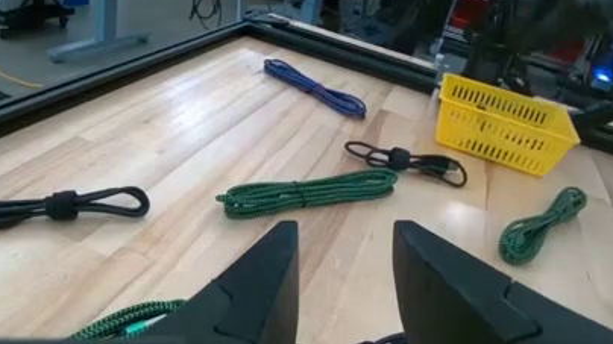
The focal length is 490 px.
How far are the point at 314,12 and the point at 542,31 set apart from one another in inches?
67.92

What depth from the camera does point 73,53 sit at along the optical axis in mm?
2723

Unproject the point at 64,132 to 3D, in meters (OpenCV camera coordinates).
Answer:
(-0.206, -0.034, 0.415)

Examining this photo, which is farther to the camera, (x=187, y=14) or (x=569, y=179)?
(x=187, y=14)

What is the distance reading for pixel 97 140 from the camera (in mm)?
418

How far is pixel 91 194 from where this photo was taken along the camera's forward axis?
0.332 metres

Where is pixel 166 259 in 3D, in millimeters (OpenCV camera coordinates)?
(-89, 56, 314)

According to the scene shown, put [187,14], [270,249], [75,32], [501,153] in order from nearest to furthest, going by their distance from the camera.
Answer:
[270,249]
[501,153]
[75,32]
[187,14]

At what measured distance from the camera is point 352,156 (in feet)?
1.629

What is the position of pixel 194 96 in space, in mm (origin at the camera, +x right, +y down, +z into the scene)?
(-122, -83, 538)

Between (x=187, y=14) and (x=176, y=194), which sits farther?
(x=187, y=14)

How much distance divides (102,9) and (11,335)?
294.6 centimetres

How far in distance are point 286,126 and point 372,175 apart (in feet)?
0.415

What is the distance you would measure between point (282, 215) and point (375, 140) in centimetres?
19.8

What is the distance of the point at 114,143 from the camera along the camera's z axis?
419mm

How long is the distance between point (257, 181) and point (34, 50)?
2.805 metres

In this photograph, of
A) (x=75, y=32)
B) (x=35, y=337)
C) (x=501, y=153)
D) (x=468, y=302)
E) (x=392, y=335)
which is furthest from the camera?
(x=75, y=32)

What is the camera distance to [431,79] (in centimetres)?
72.8

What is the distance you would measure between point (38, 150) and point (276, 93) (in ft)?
0.944

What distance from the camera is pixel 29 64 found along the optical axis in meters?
2.544

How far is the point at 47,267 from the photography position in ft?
0.941

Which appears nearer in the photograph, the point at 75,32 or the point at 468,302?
the point at 468,302

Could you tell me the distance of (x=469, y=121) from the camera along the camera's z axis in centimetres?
54.4
